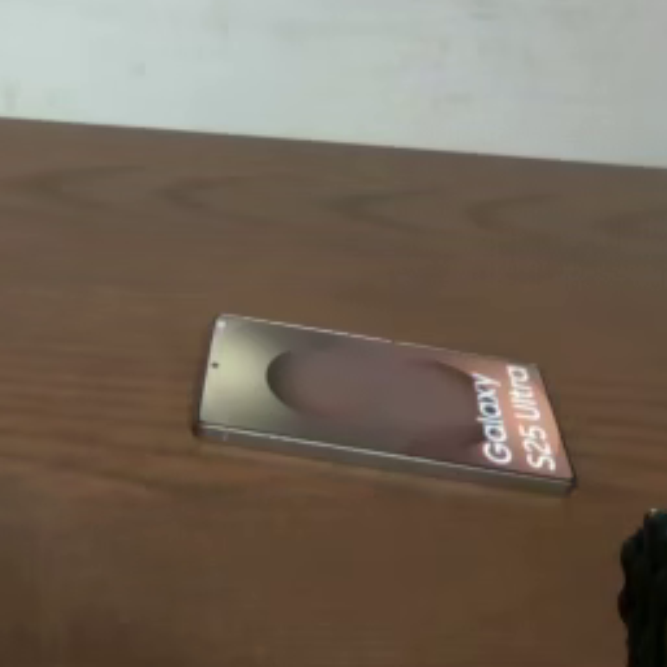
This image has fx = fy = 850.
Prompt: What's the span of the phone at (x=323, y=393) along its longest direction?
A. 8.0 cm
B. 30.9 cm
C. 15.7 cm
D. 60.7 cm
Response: C

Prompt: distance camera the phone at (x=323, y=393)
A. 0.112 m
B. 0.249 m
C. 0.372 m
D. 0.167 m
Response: C

